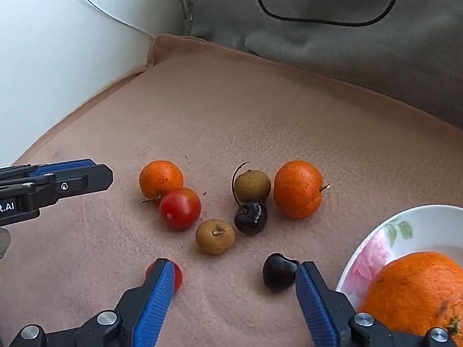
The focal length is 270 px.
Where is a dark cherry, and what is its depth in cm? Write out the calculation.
Pixel: (279, 272)
Edge pixels: (274, 291), (283, 255)
Apparent size = √((283 − 274)² + (291 − 255)²) = 37 px
Actual size ≈ 2.4 cm
Distance from the camera = focal length × actual size ÷ apparent size = 270 × 2.4 ÷ 37 = 17.5 cm
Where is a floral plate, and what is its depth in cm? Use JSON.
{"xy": [428, 219], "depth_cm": 15.1}
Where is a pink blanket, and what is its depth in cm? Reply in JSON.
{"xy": [229, 117], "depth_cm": 28.7}
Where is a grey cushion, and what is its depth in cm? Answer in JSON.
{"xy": [406, 29], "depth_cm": 17.9}
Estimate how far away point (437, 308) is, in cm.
8.4
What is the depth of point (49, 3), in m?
0.231
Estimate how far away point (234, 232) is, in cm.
18.8
